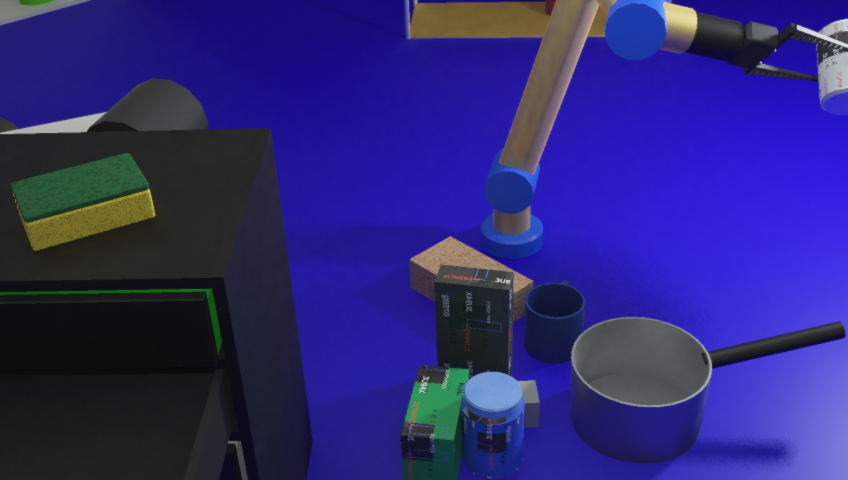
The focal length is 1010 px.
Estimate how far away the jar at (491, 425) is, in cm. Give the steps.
Actual size ≈ 7.2 cm
Edge pixels: (461, 425), (523, 425)
Size in the image = 523 - 461 = 62 px
Distance = focal length · actual size / size in the image = 1010 · 7.2 / 62 = 117.3 cm
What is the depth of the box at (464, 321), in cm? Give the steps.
Actual size ≈ 9.7 cm
Edge pixels: (436, 321), (512, 322)
Size in the image = √((512 - 436)² + (322 - 321)²) = 76 px
Distance = focal length · actual size / size in the image = 1010 · 9.7 / 76 = 128.9 cm
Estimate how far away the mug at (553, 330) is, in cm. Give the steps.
Actual size ≈ 11.3 cm
Edge pixels: (552, 363), (555, 283)
Size in the image = √((555 - 552)² + (363 - 283)²) = 80 px
Distance = focal length · actual size / size in the image = 1010 · 11.3 / 80 = 142.7 cm
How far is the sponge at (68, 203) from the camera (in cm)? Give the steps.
Actual size ≈ 10.7 cm
Edge pixels: (20, 217), (146, 181)
Size in the image = √((146 - 20)² + (217 - 181)²) = 131 px
Distance = focal length · actual size / size in the image = 1010 · 10.7 / 131 = 82.5 cm
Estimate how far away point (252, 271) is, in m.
0.936
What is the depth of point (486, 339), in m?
1.286
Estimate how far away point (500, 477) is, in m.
1.212
